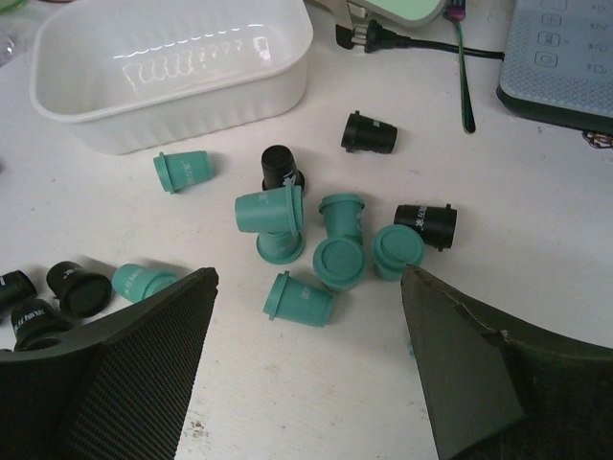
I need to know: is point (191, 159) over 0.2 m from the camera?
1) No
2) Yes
2)
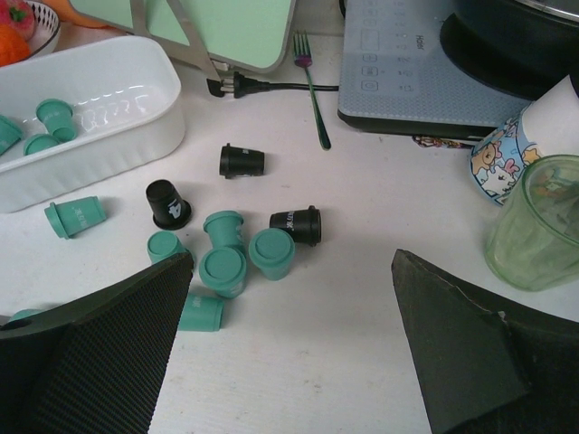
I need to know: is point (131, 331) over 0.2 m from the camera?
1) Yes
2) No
2)
